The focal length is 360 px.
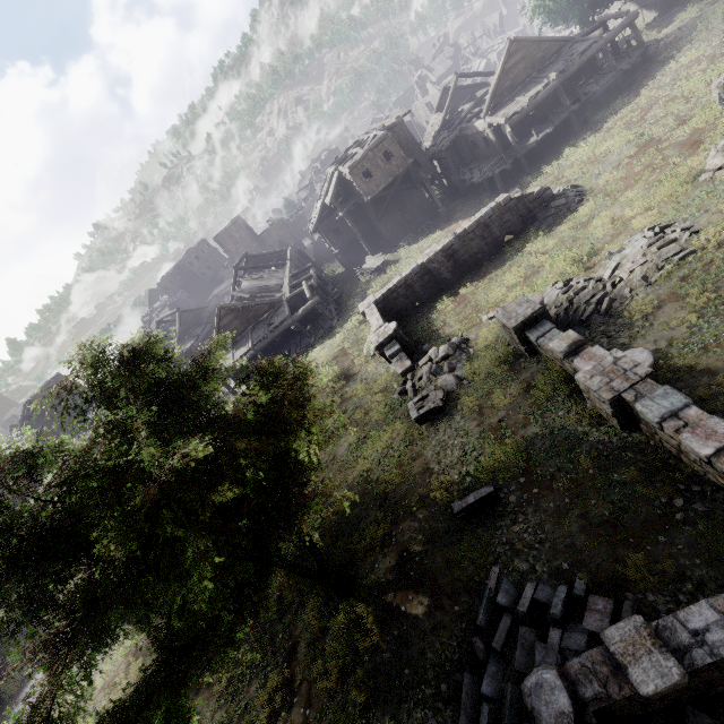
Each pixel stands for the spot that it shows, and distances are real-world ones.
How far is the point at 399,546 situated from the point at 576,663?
20.2 feet

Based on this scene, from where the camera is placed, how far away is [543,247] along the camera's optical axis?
63.9ft

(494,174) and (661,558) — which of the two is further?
(494,174)

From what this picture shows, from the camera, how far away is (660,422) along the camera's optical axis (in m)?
8.05

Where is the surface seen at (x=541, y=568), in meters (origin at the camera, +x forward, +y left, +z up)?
(8.57, -4.24, -4.89)

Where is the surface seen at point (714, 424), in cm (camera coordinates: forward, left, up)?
(736, -717, -128)

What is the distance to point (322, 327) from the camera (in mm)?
29859

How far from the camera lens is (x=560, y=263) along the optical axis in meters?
16.5

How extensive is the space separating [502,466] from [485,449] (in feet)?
3.71

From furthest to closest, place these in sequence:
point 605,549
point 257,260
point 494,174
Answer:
point 257,260 > point 494,174 > point 605,549

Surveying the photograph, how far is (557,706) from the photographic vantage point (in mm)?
5066

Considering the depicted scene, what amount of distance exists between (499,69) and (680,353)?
28249 mm

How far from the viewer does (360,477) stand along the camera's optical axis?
585 inches

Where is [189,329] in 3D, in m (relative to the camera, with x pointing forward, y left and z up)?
(43.28, 20.63, 3.85)

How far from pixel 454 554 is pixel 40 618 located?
9.32 m

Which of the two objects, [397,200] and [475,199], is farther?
[397,200]

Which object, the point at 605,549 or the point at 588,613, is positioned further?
the point at 605,549

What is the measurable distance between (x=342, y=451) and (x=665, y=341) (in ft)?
41.6

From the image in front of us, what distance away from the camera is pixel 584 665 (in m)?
5.37

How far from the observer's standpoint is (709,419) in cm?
748

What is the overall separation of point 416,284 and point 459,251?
321cm

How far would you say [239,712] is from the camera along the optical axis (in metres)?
10.5

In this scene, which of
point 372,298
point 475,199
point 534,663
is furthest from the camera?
point 475,199
